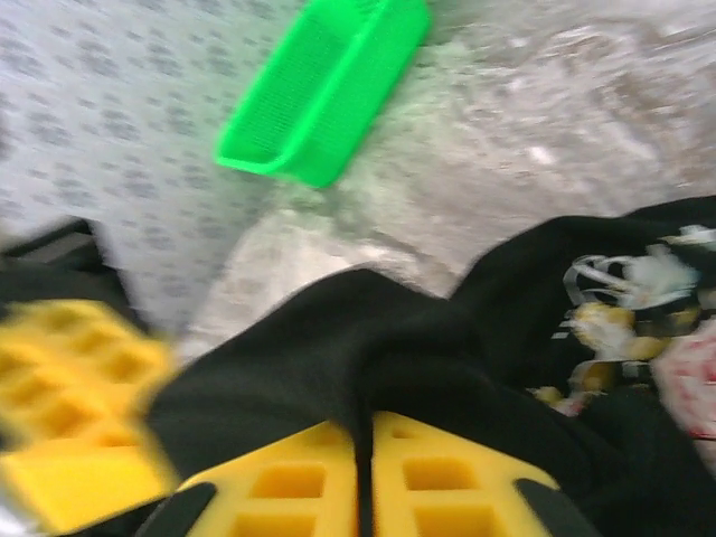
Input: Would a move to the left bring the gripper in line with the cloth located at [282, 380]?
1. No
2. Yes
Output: 2. Yes
